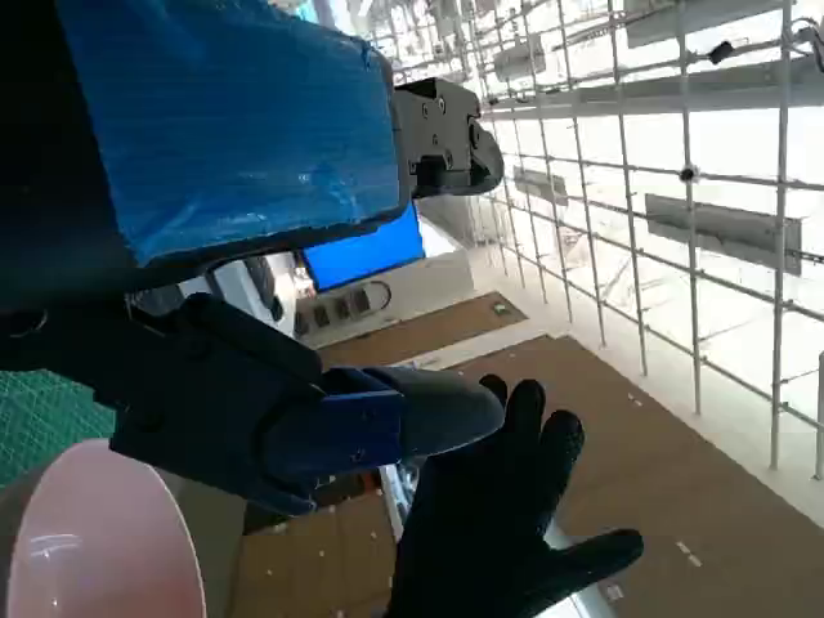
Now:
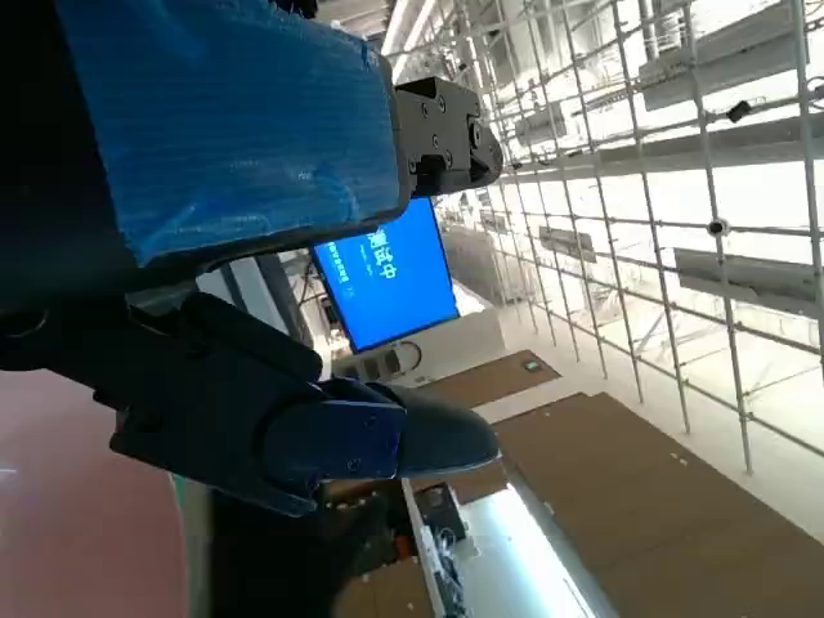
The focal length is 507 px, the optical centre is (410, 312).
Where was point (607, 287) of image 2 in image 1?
[577, 231]
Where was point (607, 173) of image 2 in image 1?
[584, 113]
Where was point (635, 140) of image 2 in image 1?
[614, 80]
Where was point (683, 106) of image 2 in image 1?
[665, 44]
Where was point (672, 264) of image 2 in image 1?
[642, 210]
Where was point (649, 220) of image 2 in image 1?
[623, 164]
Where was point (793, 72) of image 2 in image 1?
[779, 12]
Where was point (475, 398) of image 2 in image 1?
[443, 339]
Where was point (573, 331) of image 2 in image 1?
[542, 274]
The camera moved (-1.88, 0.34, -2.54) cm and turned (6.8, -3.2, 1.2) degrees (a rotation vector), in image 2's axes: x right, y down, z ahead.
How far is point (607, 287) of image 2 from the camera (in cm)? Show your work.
In image 1: (577, 231)
Lens distortion: small
Corrected for the turn = (577, 231) rotated by (-6.8, 3.2, -1.2) degrees = (606, 287)
Disparity in x = 606 - 607 = -1 px, too small to triangulate
Depth by eye ~ 447.0 cm
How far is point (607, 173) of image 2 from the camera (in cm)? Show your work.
In image 1: (584, 113)
Lens distortion: small
Corrected for the turn = (584, 113) rotated by (-6.8, 3.2, -1.2) degrees = (605, 173)
Disparity in x = 605 - 607 = -2 px, too small to triangulate
Depth by eye ~ 399.4 cm
